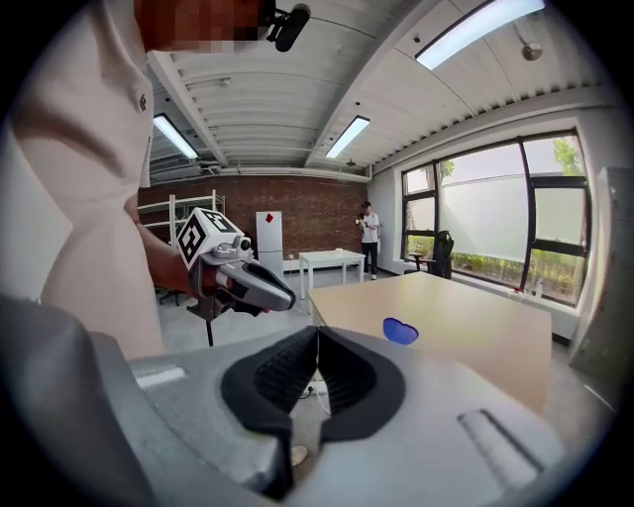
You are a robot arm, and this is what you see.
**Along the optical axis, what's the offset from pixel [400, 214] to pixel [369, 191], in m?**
roughly 0.80 meters

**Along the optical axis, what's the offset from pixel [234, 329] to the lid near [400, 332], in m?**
roughly -1.23 meters

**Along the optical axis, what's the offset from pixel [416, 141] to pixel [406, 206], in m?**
roughly 1.10 meters

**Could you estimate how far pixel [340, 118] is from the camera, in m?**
roughly 1.96 meters

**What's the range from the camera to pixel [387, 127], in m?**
roughly 2.07 meters

